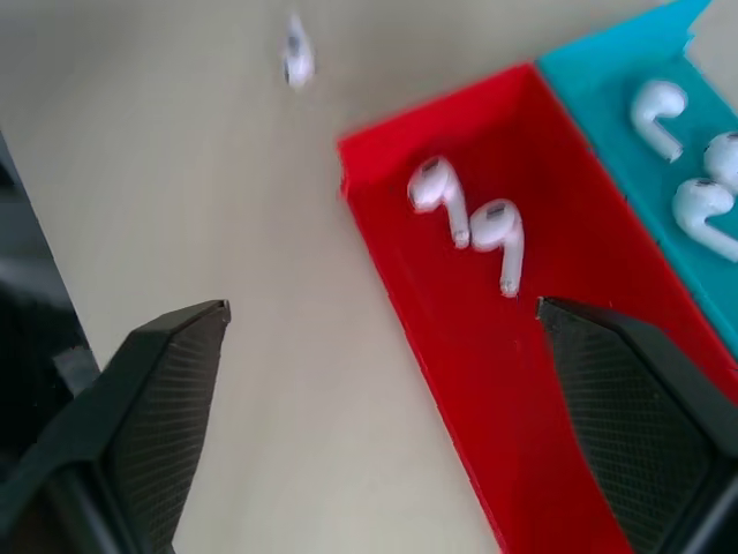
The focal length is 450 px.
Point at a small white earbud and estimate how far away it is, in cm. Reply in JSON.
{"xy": [660, 98], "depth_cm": 20.6}
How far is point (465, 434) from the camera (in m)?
0.175
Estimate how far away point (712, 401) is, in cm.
6.0
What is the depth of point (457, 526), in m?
0.172
